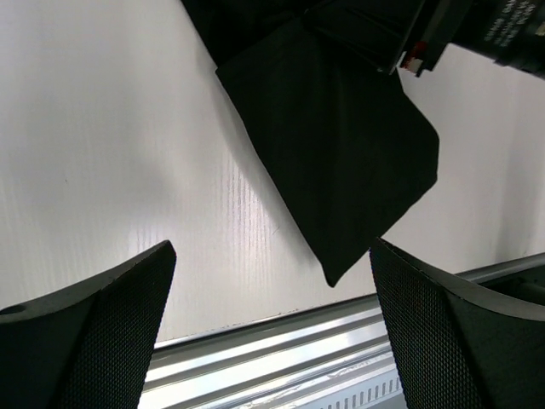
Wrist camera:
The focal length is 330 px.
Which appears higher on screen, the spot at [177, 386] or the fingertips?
the fingertips

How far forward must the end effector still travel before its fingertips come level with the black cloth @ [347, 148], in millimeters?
155 millimeters

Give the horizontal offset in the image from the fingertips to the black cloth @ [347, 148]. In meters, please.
right: 0.068 meters

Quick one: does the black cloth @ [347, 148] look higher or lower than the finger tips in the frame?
higher

